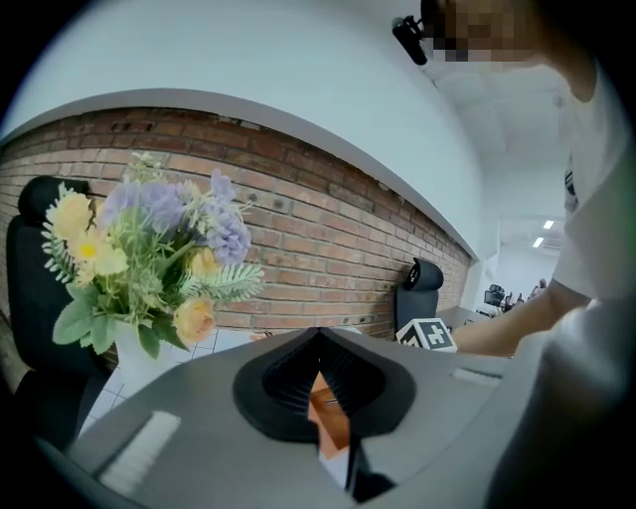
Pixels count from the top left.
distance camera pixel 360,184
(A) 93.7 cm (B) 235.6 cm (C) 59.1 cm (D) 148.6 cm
(C)

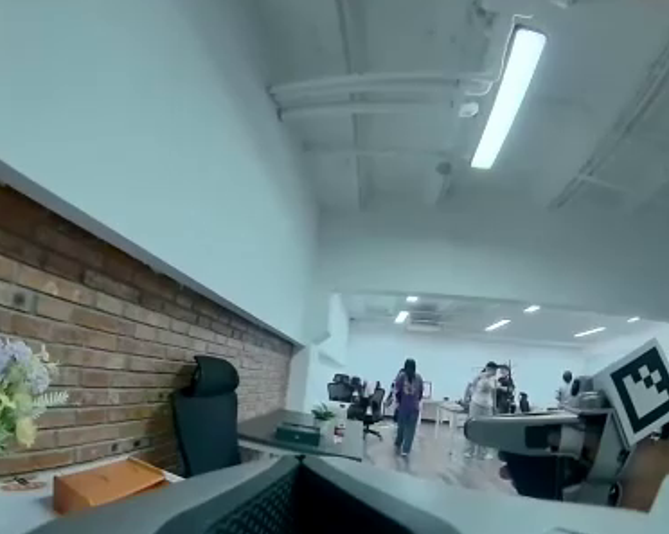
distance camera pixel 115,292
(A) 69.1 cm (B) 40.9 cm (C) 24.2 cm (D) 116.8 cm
(A)

